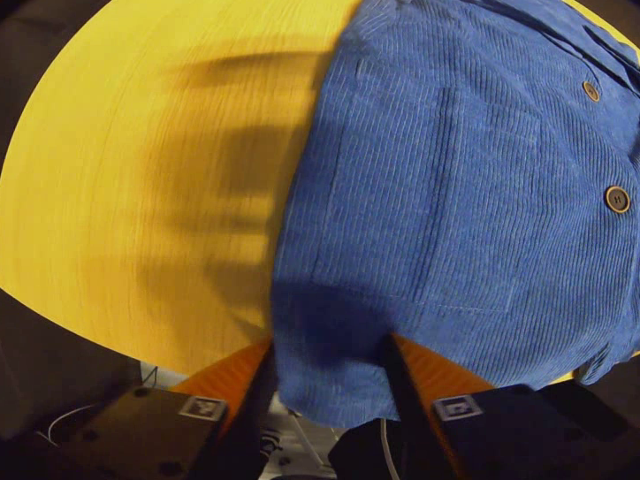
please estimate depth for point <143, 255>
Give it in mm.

152

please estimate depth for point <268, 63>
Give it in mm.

141

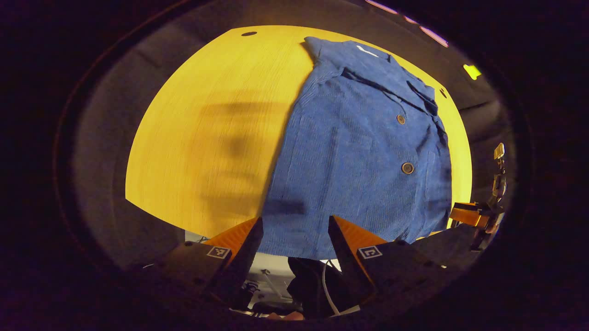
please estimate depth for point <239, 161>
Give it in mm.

198

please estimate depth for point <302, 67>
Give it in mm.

229

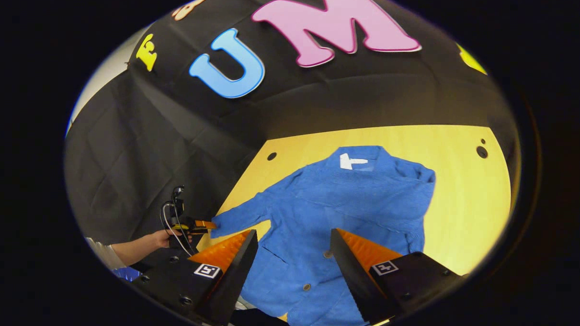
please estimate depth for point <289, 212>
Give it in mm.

431

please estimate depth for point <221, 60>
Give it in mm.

387

